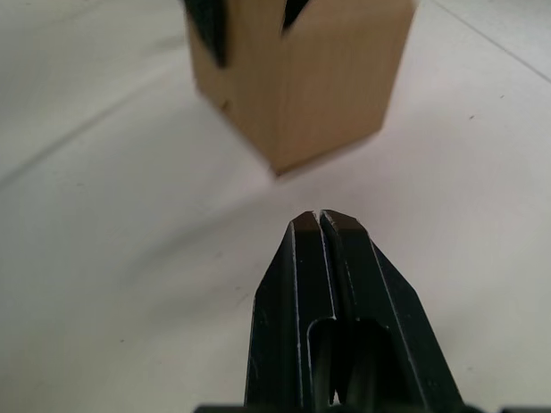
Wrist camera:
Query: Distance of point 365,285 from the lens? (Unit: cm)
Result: 6.5 cm.
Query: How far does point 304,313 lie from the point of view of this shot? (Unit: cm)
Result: 6.0 cm.
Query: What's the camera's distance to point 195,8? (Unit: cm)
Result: 15.3 cm.
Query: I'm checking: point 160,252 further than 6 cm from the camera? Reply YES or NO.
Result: YES.
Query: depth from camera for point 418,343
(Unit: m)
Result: 0.057 m.
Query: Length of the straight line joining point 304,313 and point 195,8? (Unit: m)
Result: 0.146 m.
